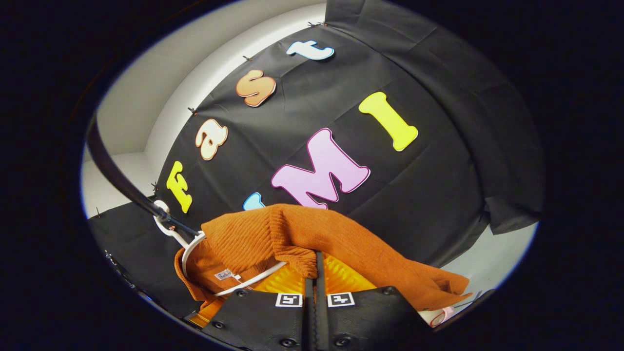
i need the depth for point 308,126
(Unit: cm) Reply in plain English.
Along the camera's viewing axis, point 308,126 is 63.6 cm out.

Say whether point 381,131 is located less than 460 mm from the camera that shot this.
No.

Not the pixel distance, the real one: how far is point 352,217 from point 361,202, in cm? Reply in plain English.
The real-world distance between point 352,217 and point 361,202 is approximately 8.1 cm.

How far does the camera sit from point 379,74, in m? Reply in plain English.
The depth of point 379,74 is 0.557 m.

